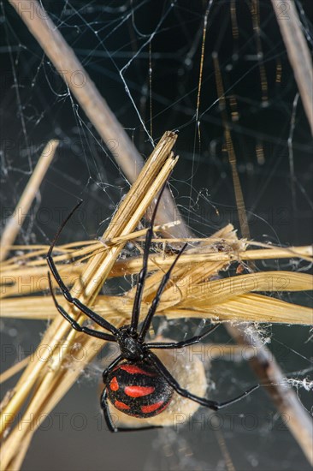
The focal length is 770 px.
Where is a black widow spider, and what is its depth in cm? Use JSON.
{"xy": [136, 355], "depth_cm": 11.1}
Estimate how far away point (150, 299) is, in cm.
10.0
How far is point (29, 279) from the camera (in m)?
0.10
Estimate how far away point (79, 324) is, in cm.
10.0
